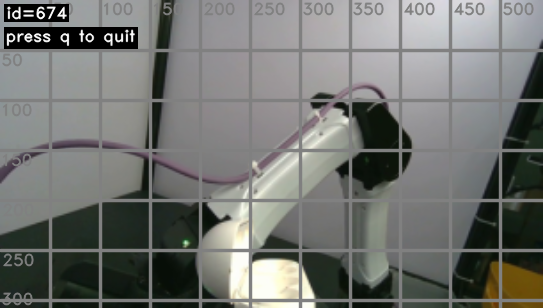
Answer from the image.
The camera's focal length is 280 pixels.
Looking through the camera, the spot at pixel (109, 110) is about 79.9 centimetres away.
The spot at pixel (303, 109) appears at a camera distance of 80.8 centimetres.
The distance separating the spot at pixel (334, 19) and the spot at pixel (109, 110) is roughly 68.3 centimetres.
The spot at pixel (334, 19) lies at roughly 74.8 centimetres from the camera.
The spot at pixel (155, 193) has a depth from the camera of 96.2 centimetres.
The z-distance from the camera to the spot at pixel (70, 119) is 69.9 centimetres.
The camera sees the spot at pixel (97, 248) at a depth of 21.8 centimetres.
